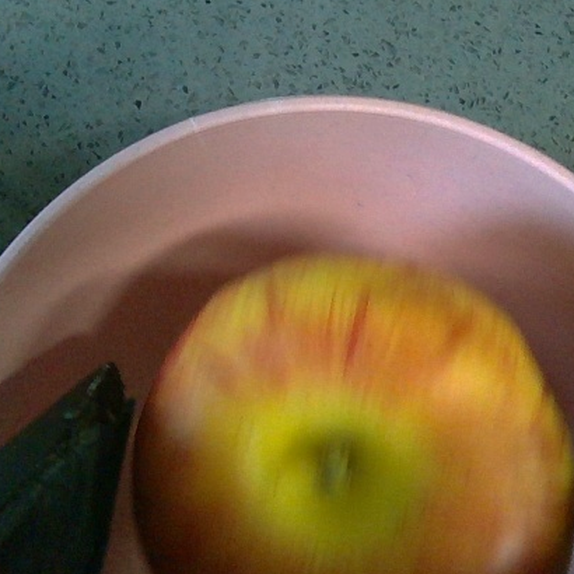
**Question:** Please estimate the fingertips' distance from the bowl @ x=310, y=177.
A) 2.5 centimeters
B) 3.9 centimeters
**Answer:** B)

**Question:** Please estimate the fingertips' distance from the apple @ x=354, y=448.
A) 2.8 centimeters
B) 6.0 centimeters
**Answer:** A)

